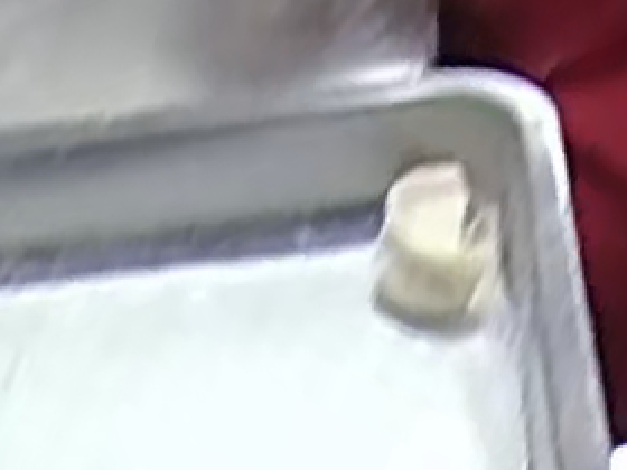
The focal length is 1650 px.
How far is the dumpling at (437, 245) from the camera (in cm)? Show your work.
Endpoints: (436, 162), (436, 329)
Actual size: about 5.2 cm
Size in the image = 329 - 162 = 167 px
Distance = focal length * actual size / size in the image = 1650 * 5.2 / 167 = 51.4 cm
